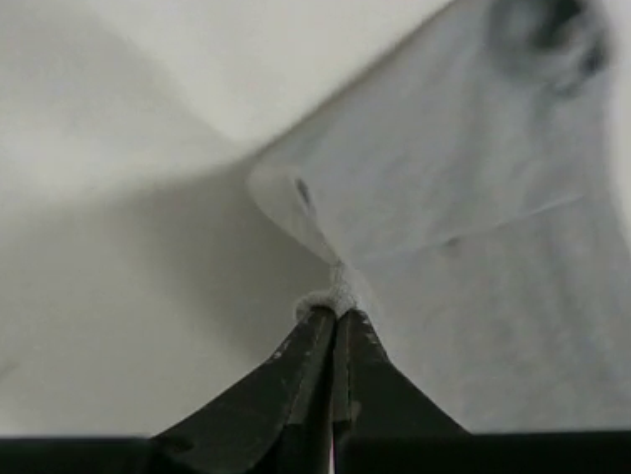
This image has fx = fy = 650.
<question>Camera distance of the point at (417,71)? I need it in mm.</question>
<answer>397 millimetres.</answer>
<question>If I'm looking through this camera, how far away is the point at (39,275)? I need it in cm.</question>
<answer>I'd say 26.6 centimetres.</answer>
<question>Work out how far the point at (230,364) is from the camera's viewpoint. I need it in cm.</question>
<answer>Its depth is about 31.8 centimetres.</answer>
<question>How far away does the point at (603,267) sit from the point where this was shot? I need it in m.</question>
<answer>It's 0.525 metres away.</answer>
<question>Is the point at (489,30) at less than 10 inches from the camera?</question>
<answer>No</answer>
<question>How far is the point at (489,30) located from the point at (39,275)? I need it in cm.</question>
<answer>My estimate is 32.7 centimetres.</answer>
